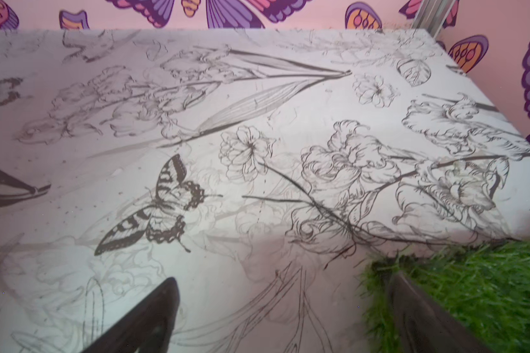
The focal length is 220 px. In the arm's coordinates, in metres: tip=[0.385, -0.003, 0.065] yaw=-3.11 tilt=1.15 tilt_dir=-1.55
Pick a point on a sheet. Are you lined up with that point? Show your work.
Sheet: pixel (237, 162)
Spot straight below the gripper: (284, 310)
Offset right in the image ≈ -0.046 m
Offset up in the image ≈ 0.110 m
Image right, in the arm's axes = (cos(yaw), sin(yaw)) = (cos(-3.11), sin(-3.11)) = (-1.000, -0.032)
Image up, in the arm's axes = (-sin(yaw), cos(yaw)) = (0.032, -1.000)
Move = offset right × image right + offset up × image up = -0.046 × (-1.000, -0.032) + 0.110 × (0.032, -1.000) = (0.050, -0.109) m
Goal = tip + move = (0.385, -0.003) + (0.050, -0.109) = (0.435, -0.112) m
Length of the move = √(0.050² + (-0.109)²) = 0.120 m
Lined up (within 0.02 m)? 0.120 ≥ 0.02, so no
